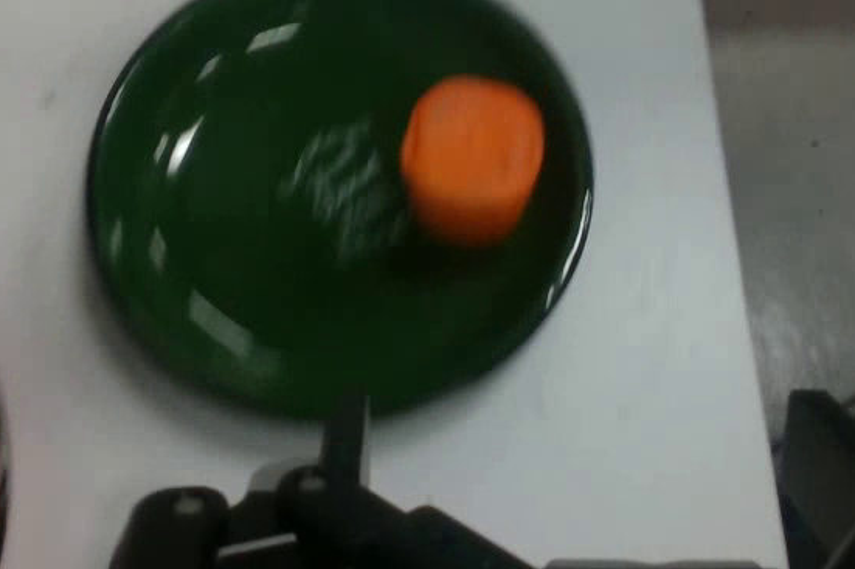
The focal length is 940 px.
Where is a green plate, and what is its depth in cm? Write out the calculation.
Pixel: (259, 250)
Opposite edges: (87, 186), (591, 186)
Apparent size = 591 − 87 = 504 px
True size ≈ 21.9 cm
Depth = focal length × true size ÷ apparent size = 940 × 21.9 ÷ 504 = 40.8 cm
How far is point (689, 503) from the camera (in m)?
0.378
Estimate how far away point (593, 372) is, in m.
0.399
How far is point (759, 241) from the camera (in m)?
1.110
